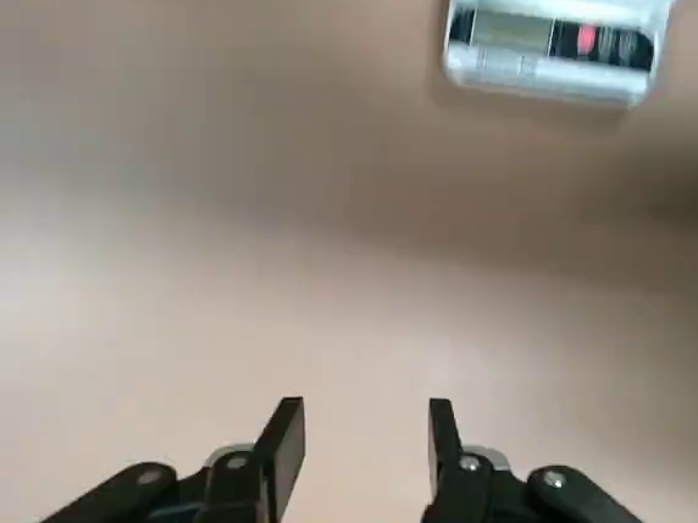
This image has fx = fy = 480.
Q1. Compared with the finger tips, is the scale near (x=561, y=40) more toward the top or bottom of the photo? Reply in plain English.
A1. The scale near (x=561, y=40) is closer to the top edge than the finger tips.

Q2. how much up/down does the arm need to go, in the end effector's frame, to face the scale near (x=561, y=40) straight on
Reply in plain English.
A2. Around 18.4 centimeters up, I think.

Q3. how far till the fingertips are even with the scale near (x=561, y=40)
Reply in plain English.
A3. Approx. 19.3 centimeters.

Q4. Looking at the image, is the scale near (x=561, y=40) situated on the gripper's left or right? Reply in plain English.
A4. Right, no doubt.

